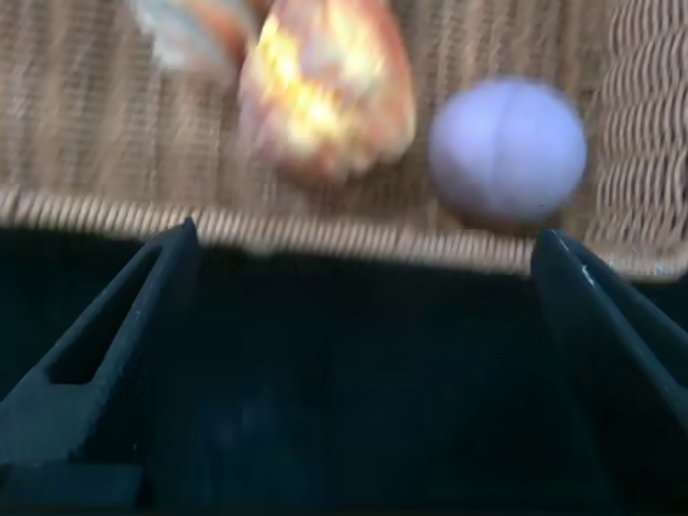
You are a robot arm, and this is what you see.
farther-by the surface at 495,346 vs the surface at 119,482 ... 19 centimeters
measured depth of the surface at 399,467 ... 24 centimeters
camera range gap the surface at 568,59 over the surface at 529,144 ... 6 centimeters
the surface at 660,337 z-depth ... 9 centimeters
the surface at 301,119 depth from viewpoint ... 17 centimeters
